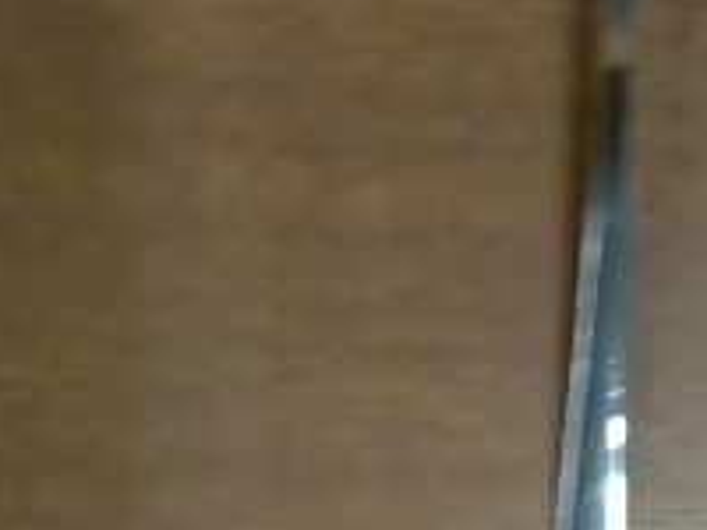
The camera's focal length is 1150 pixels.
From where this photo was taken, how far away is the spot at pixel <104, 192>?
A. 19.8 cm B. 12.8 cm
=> A. 19.8 cm
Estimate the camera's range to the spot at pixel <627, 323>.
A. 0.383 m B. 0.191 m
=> B. 0.191 m
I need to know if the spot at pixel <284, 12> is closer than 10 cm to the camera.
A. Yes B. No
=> B. No
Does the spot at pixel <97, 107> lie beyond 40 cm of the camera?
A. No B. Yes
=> A. No
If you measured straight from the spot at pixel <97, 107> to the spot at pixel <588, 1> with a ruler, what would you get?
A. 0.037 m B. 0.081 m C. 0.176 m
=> B. 0.081 m
